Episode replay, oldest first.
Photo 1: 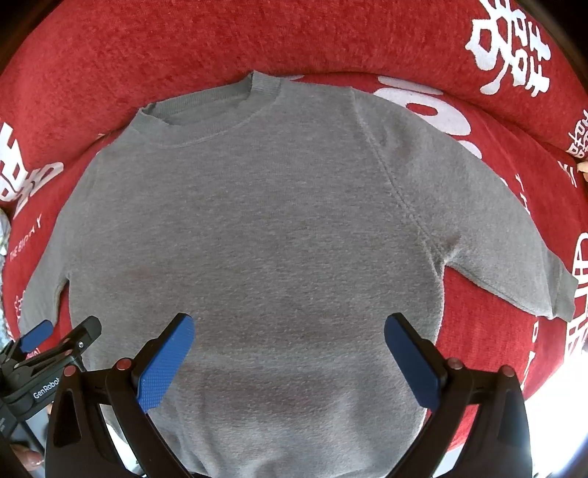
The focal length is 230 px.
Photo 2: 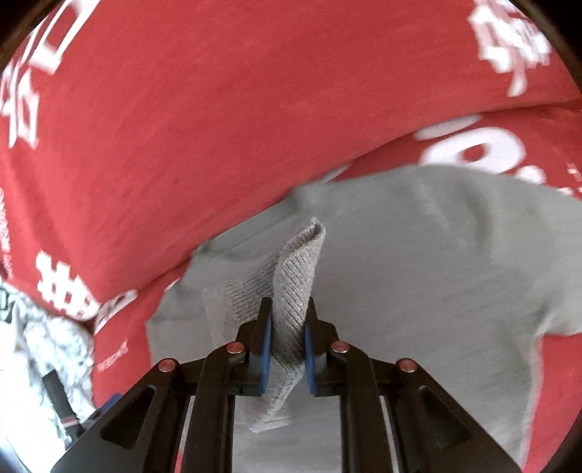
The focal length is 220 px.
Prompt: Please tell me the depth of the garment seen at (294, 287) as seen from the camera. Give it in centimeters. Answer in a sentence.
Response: The garment seen at (294, 287) has a depth from the camera of 11.6 cm.

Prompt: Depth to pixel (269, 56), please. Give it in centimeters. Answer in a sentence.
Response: Pixel (269, 56) sits 10.5 cm from the camera.

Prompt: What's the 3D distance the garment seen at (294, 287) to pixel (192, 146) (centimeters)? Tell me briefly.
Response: Straight-line distance, the garment seen at (294, 287) to pixel (192, 146): 13.0 cm.

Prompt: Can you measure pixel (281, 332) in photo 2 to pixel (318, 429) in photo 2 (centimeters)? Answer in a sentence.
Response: Pixel (281, 332) in photo 2 and pixel (318, 429) in photo 2 sit about 11.2 cm from each other.

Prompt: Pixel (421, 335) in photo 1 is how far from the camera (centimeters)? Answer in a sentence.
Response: The camera is separated from pixel (421, 335) in photo 1 by 13.5 cm.

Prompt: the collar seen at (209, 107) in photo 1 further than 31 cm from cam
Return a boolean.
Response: false

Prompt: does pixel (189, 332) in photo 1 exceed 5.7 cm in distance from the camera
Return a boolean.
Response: true

